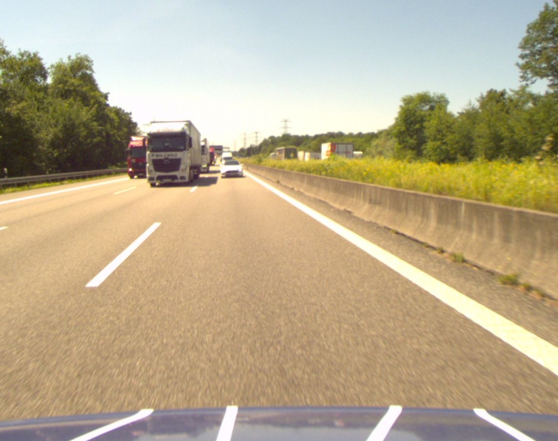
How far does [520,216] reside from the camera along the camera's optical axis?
648 cm

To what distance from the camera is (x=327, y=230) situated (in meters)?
10.7

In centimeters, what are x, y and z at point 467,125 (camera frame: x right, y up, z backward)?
(2140, 1119, -5744)

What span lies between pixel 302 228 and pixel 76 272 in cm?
528

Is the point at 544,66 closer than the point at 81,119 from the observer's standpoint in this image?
No

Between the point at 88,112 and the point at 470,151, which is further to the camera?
the point at 470,151

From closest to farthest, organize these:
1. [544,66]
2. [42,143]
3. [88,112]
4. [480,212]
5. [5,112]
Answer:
[480,212] → [5,112] → [42,143] → [88,112] → [544,66]

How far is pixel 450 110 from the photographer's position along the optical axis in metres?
64.3

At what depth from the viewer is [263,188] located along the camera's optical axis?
24.6 metres

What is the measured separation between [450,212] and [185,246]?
476 cm

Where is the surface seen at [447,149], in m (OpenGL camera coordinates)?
(20.80, 9.12, -62.49)

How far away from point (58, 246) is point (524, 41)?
8194 centimetres

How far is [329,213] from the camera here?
1375 cm

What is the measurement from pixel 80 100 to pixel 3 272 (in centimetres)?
6181

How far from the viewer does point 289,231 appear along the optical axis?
1076 cm

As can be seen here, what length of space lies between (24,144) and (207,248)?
41.7 meters

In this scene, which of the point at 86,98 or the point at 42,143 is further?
the point at 86,98

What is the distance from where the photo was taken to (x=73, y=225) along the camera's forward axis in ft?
40.9

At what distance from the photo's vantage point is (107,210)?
1607 centimetres

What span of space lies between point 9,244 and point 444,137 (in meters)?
61.0

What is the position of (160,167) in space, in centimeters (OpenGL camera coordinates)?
(-712, 316, -2783)

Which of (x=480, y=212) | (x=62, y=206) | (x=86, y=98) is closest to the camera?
(x=480, y=212)

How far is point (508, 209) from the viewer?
6556 millimetres
